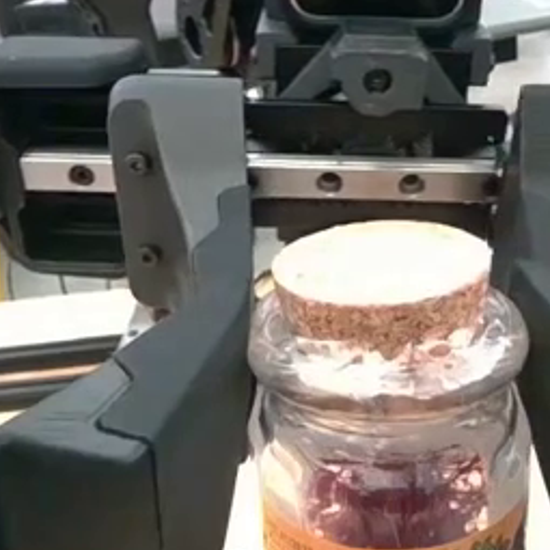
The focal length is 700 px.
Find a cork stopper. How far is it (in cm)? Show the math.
Position in the image: (380, 281)
Endpoints: (277, 289), (486, 289)
Size in pixels = 486 - 277 = 209 px
Real size: about 2.6 cm
Distance = focal length * real size / size in pixels = 700 * 2.6 / 209 = 8.7 cm
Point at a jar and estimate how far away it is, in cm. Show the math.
Position in the image: (389, 434)
Endpoints: (259, 393), (514, 393)
Size in pixels = 514 - 259 = 255 px
Real size: about 3.3 cm
Distance = focal length * real size / size in pixels = 700 * 3.3 / 255 = 9.1 cm
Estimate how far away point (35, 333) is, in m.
0.727
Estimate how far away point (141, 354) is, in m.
0.075
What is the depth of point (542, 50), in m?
3.727
